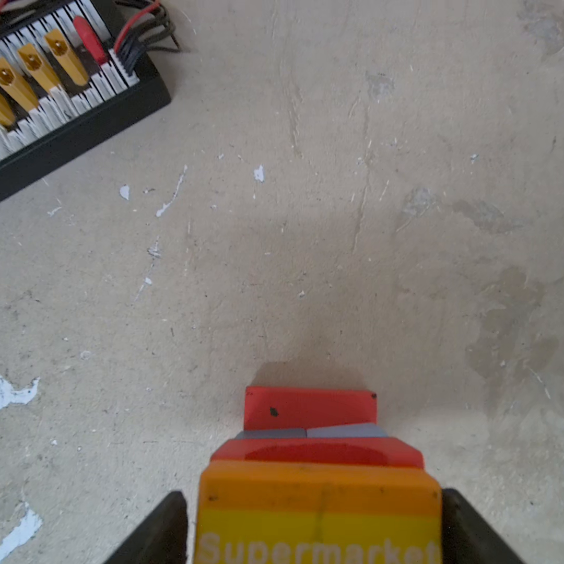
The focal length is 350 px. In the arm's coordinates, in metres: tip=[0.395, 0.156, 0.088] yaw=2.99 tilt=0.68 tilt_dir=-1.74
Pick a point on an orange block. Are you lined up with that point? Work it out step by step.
Orange block: at (317, 547)
Spot straight below the gripper: (306, 511)
Gap right in the picture ≈ 0.002 m
Gap up in the picture ≈ -0.003 m
Picture right, in the arm's axes = (cos(yaw), sin(yaw)) = (cos(2.99), sin(2.99)) = (-0.989, 0.151)
Picture up, in the arm's axes = (-sin(yaw), cos(yaw)) = (-0.151, -0.989)
Move = gap right × picture right + gap up × picture up = 0.002 × (-0.989, 0.151) + (-0.003) × (-0.151, -0.989) = (-0.002, 0.003) m
Goal = tip + move = (0.395, 0.156) + (-0.002, 0.003) = (0.393, 0.159) m
Distance to move = √((-0.002)² + 0.003²) = 0.004 m
Lined up (within 0.02 m)? 0.004 < 0.02, so yes
